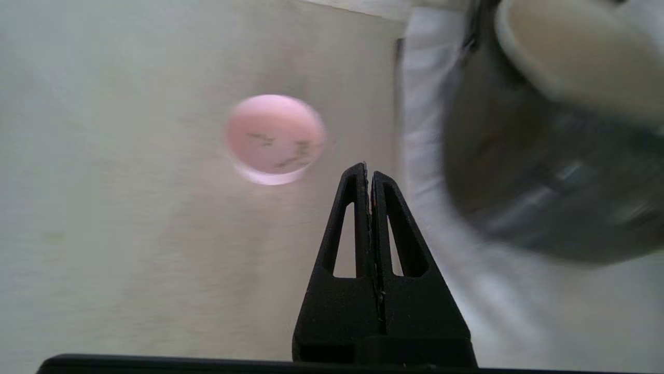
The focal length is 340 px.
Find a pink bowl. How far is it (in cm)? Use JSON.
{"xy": [275, 133], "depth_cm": 45.6}
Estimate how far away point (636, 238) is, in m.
0.328
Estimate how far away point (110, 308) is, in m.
0.326
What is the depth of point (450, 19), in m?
0.628
